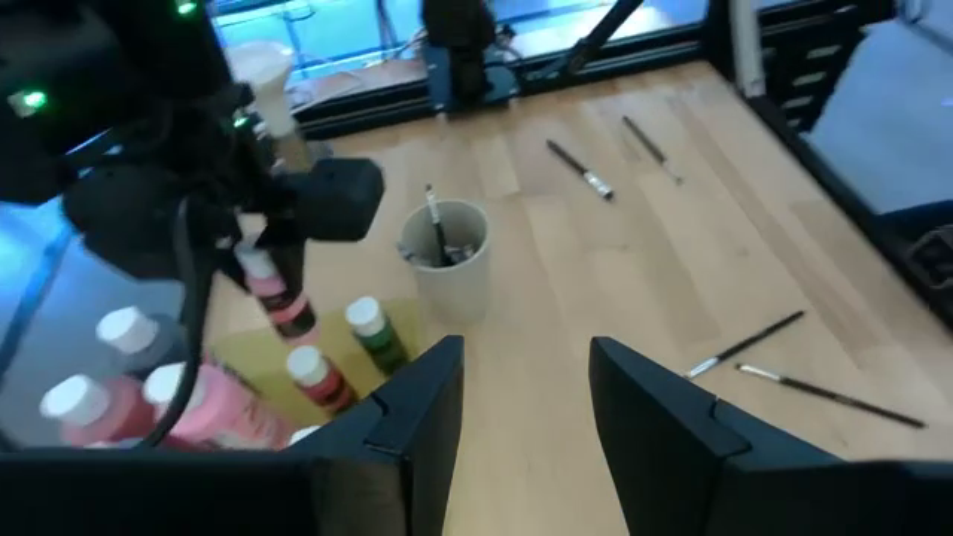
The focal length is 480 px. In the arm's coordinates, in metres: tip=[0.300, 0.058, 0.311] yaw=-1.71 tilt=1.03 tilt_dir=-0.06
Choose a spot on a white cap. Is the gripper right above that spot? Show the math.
White cap: pixel (75, 402)
Going straight down, the gripper lands: below the image
Error right in the image ≈ -0.286 m
Error up in the image ≈ 0.069 m
Image right, in the arm's axes = (cos(yaw), sin(yaw)) = (cos(-1.71), sin(-1.71)) = (-0.139, -0.990)
Image up, in the arm's axes = (-sin(yaw), cos(yaw)) = (0.990, -0.139)
Move = error right · image right + error up · image up = -0.286 · (-0.139, -0.990) + 0.069 · (0.990, -0.139) = (0.108, 0.274) m
New position = tip + move = (0.300, 0.058) + (0.108, 0.274) = (0.408, 0.332) m
Length of the move = √(0.108² + 0.274²) = 0.295 m
Lined up (within 0.02 m)? 0.295 ≥ 0.02, so no
